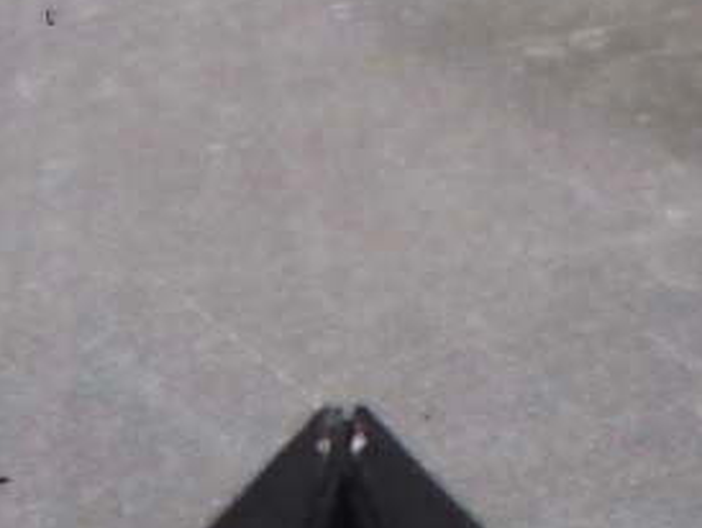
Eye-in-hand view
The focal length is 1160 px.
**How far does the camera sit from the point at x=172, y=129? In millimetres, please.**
390 millimetres

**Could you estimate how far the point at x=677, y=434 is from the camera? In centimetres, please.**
27.5 centimetres

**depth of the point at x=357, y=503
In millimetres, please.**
107 millimetres

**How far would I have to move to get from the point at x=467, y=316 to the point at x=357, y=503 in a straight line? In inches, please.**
8.1 inches

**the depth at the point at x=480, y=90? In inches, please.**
15.8 inches

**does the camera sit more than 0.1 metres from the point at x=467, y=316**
yep

